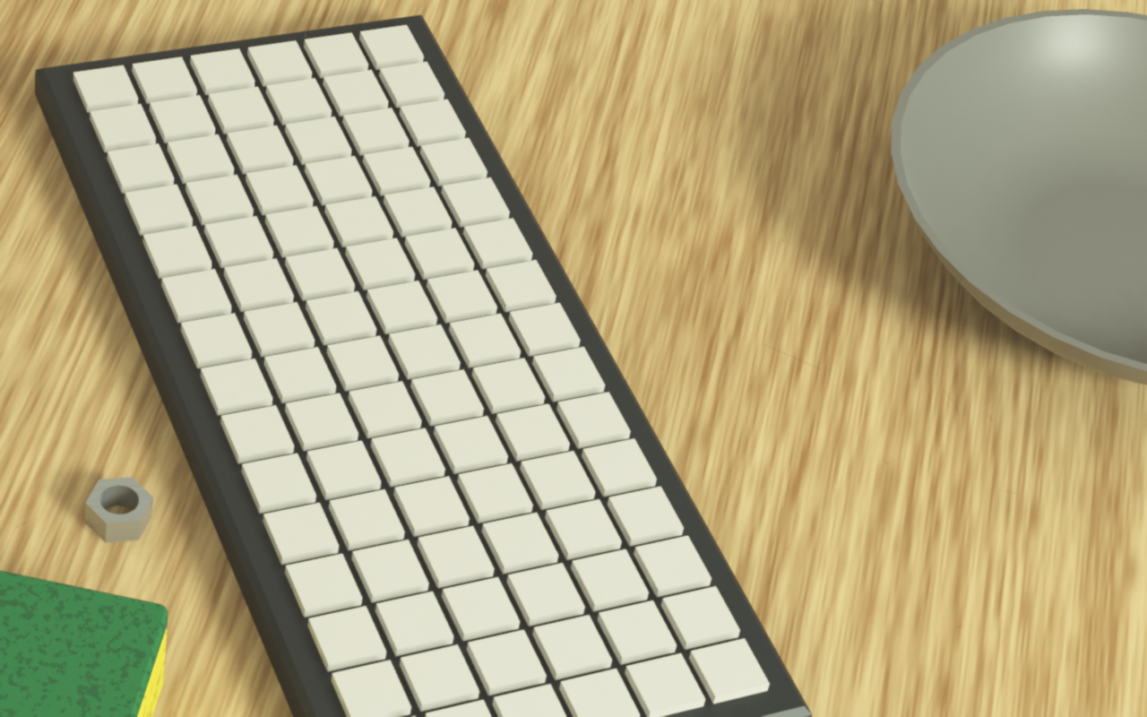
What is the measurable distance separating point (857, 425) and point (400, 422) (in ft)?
0.469

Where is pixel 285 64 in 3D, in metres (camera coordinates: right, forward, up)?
(-0.092, 0.928, 0.094)

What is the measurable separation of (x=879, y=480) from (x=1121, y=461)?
0.078 meters

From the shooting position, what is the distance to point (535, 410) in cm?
83.6

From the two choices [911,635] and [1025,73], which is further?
[1025,73]

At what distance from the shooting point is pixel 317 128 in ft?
2.981

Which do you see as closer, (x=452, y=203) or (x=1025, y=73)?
(x=452, y=203)

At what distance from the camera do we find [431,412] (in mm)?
830

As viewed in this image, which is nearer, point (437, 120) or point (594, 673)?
point (594, 673)

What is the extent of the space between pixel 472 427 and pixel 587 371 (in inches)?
1.68

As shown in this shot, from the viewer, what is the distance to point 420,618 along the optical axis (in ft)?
2.545

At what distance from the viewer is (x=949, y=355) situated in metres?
0.903

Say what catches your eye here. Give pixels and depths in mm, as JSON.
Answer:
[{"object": "nut", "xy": [118, 496], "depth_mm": 808}]

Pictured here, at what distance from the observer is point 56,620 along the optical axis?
2.427 ft

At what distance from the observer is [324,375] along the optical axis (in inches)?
32.82

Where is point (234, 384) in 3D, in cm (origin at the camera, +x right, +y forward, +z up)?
(-9.6, 82.6, -0.7)

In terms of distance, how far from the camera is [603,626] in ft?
2.575

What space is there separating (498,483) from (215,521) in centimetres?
7.9
